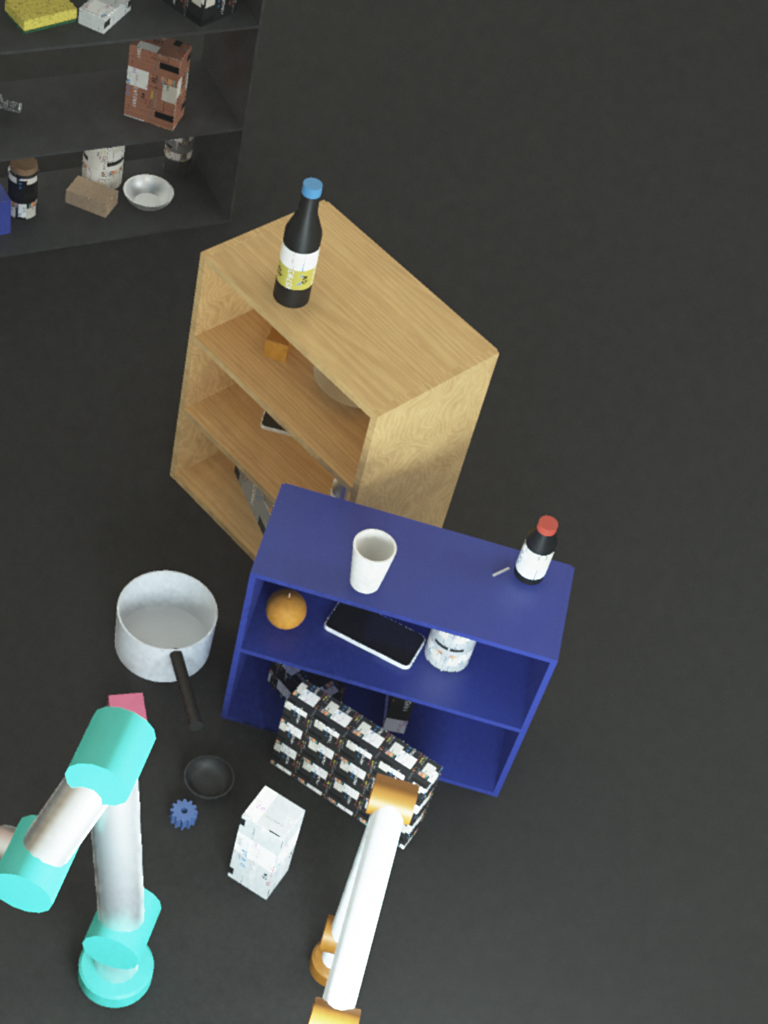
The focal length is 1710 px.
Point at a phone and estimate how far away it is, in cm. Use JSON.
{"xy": [375, 634], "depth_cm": 280.2}
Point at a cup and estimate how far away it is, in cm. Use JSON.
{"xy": [371, 559], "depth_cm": 262.6}
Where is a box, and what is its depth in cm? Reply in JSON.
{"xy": [347, 755], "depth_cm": 271.6}
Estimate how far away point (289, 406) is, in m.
2.877
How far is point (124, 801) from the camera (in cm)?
211.8
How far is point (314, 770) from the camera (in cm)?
279.4
